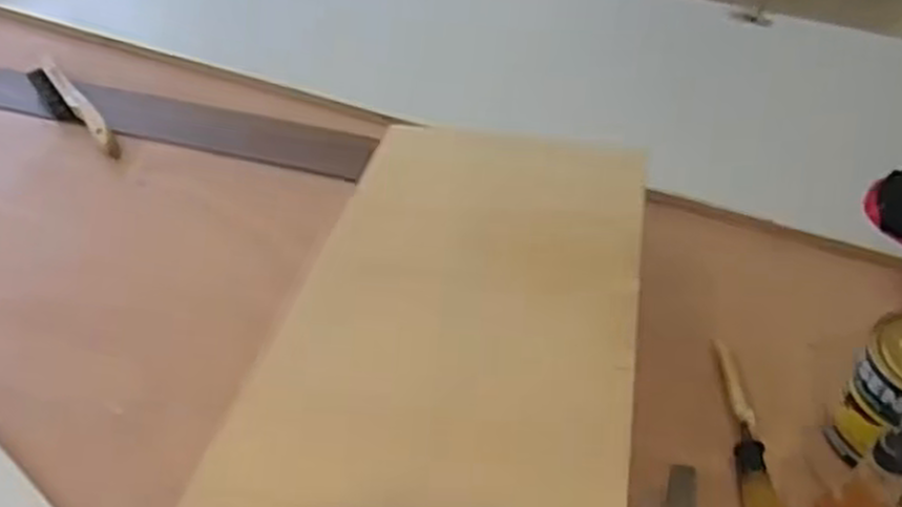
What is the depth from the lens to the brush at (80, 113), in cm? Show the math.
Edges: (42, 59), (120, 155)
Real span parallel to the image plane: about 17.0 cm
Span in pixels = sqrt((120 - 42)^2 + (155 - 59)^2) = 124 px
Focal length: about 820 px
Depth = focal length * real span / span in pixels = 820 * 17.0 / 124 = 112.4 cm
